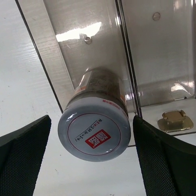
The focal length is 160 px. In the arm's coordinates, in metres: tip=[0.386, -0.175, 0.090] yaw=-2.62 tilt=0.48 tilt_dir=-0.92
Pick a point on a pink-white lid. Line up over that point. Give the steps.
Pink-white lid: pixel (94, 129)
Spot straight below the gripper: (90, 117)
Offset right in the picture ≈ 0.006 m
Offset up in the picture ≈ 0.002 m
Picture right, in the arm's axes = (cos(yaw), sin(yaw)) = (cos(-2.62), sin(-2.62)) = (-0.867, -0.498)
Picture up, in the arm's axes = (-sin(yaw), cos(yaw)) = (0.498, -0.867)
Move = offset right × picture right + offset up × picture up = 0.006 × (-0.867, -0.498) + 0.002 × (0.498, -0.867) = (-0.004, -0.005) m
Target = tip + move = (0.386, -0.175) + (-0.004, -0.005) = (0.382, -0.180) m
Length of the move = √((-0.004)² + (-0.005)²) = 0.006 m
Lined up before the move (within 0.02 m)? 0.006 < 0.02, so yes
